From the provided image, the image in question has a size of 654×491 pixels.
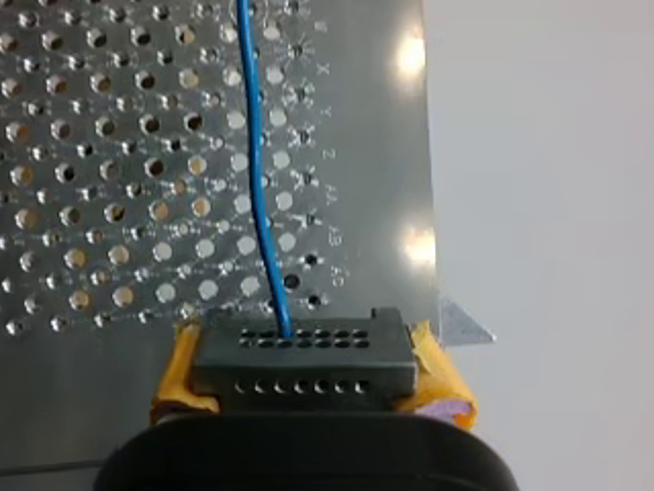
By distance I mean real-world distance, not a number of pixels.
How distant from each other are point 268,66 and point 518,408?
0.224m

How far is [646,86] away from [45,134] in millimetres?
302

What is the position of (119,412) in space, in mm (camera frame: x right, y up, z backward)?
(-99, -79, -287)

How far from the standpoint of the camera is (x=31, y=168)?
10.93 inches

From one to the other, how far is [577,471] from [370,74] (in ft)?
0.813

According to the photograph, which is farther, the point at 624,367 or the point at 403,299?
the point at 624,367

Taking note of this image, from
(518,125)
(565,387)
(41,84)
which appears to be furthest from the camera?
(565,387)

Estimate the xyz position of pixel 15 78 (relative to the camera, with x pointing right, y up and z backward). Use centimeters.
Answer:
(-14.1, 7.6, -27.5)

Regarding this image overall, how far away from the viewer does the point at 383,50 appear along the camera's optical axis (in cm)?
29.7

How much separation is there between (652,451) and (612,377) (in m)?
0.053

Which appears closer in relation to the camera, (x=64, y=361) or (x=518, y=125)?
(x=64, y=361)

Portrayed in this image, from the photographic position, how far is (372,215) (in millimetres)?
299

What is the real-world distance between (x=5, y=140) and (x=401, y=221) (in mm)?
188

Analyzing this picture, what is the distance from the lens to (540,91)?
32.5 cm

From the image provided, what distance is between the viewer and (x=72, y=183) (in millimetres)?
280

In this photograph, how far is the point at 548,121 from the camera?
0.328 metres

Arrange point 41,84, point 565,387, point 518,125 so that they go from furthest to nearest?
point 565,387 → point 518,125 → point 41,84

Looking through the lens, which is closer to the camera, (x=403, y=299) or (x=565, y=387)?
(x=403, y=299)

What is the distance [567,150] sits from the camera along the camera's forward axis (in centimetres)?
33.1

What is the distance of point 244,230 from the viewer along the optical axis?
0.291 m

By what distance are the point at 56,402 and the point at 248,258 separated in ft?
0.370

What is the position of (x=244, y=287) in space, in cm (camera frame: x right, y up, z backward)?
(-4.0, -2.0, -29.2)

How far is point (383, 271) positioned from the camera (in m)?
0.301
